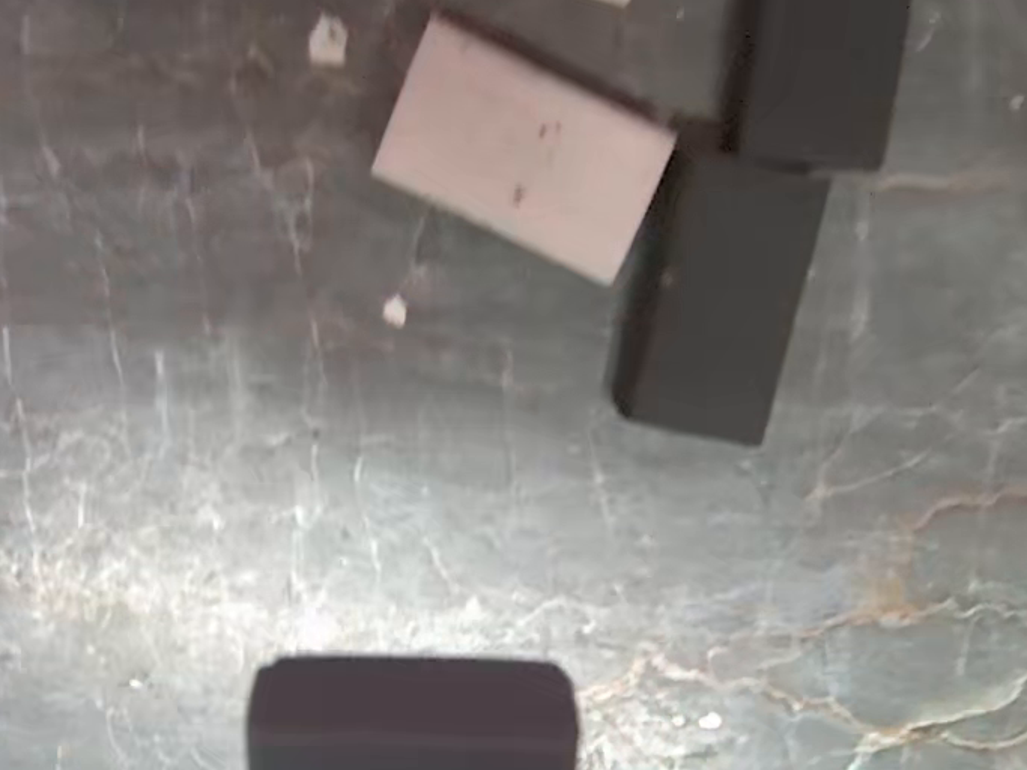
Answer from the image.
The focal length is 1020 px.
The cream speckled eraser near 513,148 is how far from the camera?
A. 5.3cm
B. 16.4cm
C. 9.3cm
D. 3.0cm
B
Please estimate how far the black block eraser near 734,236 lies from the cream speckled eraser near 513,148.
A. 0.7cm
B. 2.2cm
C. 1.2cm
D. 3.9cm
D
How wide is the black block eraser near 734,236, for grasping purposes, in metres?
0.027m
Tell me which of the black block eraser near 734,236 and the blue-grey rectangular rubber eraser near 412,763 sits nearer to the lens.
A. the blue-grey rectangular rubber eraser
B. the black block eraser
A
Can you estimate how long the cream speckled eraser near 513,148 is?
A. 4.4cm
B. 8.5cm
A
